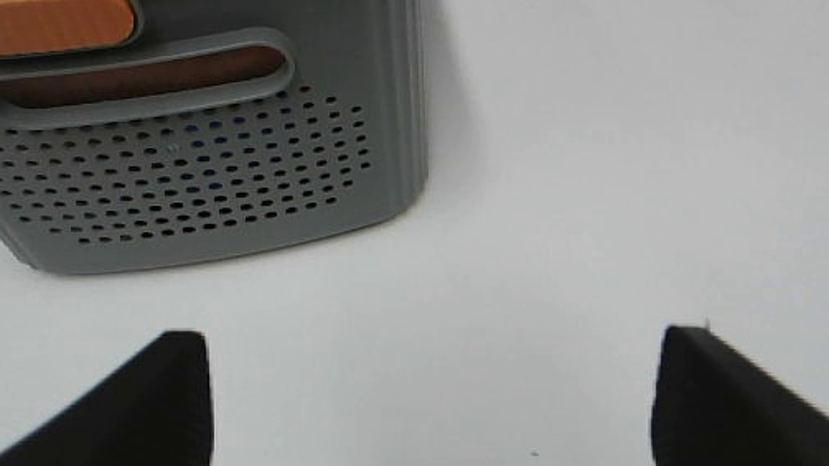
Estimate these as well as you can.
Operator: Would it be wrong to say the part of the grey perforated basket at (x=221, y=167) is in the left half of the picture?
Robot: no
Operator: Using clock directions with 12 straight ahead, is the orange handle nearer 9 o'clock or 3 o'clock for someone in front of the camera facing it?
Robot: 3 o'clock
Operator: Which half of the photo could be discarded by mistake without losing the part of the grey perforated basket at (x=221, y=167), right or left?
Robot: right
Operator: Would the horizontal pixel coordinate of the centre be smaller than that of the orange handle?
Robot: no
